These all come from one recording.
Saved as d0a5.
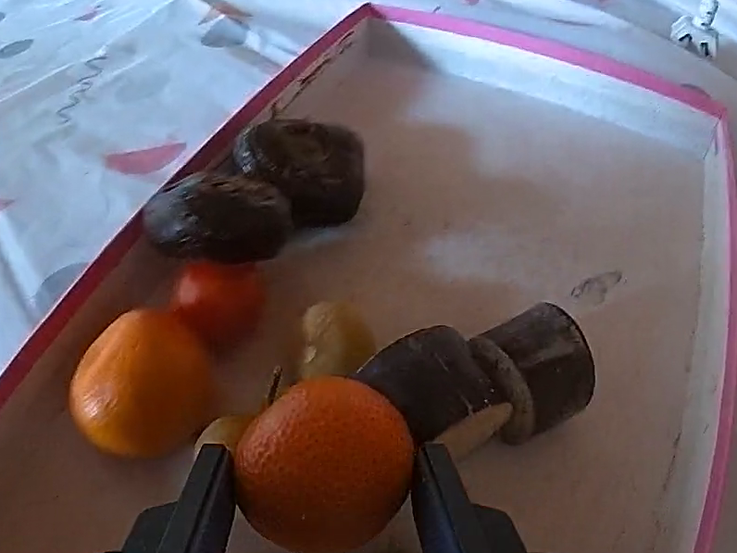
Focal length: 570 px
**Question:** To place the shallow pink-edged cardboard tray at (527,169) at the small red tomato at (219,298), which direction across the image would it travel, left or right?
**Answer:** left

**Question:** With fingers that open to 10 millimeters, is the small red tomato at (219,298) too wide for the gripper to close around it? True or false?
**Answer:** true

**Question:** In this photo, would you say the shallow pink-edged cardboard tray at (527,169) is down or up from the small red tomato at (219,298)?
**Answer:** up

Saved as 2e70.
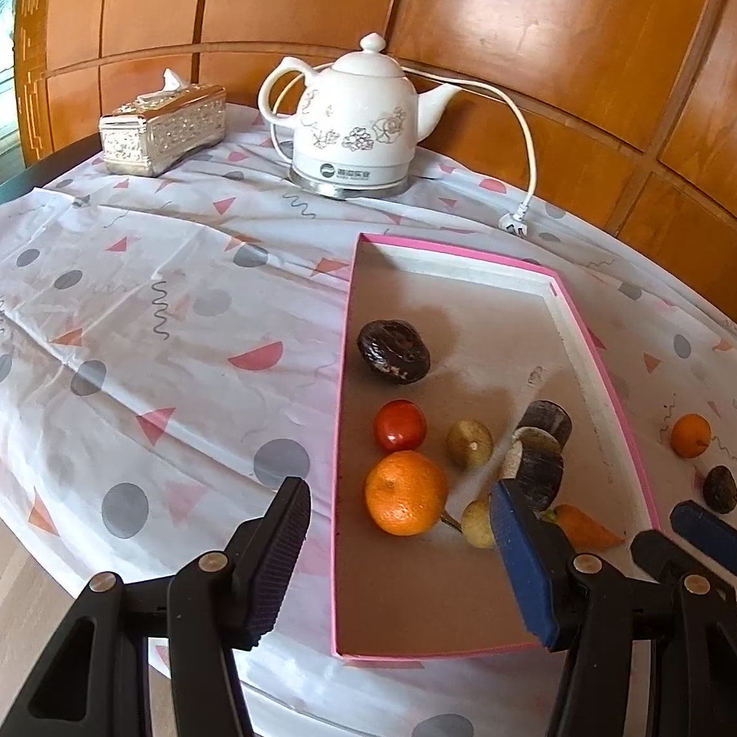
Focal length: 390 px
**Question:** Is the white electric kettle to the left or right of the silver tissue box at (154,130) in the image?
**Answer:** right

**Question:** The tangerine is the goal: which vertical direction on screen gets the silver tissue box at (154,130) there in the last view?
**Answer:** down

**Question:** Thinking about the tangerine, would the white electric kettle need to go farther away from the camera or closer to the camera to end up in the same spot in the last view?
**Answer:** closer

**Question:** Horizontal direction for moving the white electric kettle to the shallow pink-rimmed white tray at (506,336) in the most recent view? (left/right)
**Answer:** right

